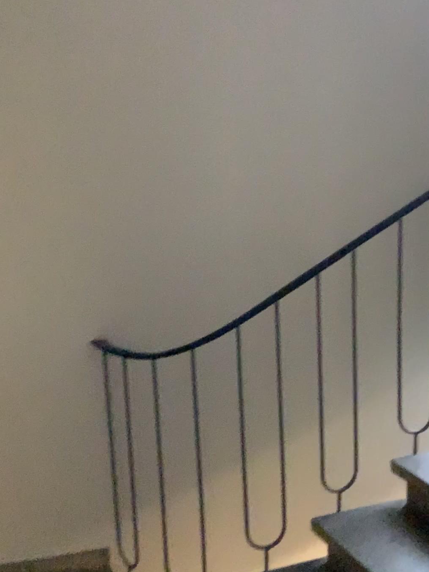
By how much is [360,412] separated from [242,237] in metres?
0.88

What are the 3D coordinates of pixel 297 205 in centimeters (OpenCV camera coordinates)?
(31, -31, 259)

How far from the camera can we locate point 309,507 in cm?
280

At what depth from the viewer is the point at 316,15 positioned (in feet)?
8.19

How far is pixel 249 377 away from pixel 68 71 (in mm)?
1313

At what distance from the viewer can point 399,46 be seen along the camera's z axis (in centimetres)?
260

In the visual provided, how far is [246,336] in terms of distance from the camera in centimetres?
261

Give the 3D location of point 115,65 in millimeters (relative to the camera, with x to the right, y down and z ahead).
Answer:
(-346, -771, 2349)

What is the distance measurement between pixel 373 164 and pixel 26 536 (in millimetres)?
1947

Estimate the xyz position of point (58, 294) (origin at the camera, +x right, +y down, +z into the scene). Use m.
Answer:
(-0.57, 0.03, 2.42)

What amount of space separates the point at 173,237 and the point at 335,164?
2.25 feet

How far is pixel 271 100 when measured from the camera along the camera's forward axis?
2.50 m

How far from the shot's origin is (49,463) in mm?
2498

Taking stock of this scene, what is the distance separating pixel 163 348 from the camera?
2.54 metres

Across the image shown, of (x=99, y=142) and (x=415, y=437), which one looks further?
(x=415, y=437)

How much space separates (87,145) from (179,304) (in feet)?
2.20

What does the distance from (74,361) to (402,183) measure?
1.45 metres

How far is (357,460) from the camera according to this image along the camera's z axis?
280 cm

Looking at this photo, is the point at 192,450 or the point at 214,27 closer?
the point at 214,27

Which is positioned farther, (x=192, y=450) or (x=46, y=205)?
(x=192, y=450)

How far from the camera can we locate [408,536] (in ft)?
7.28
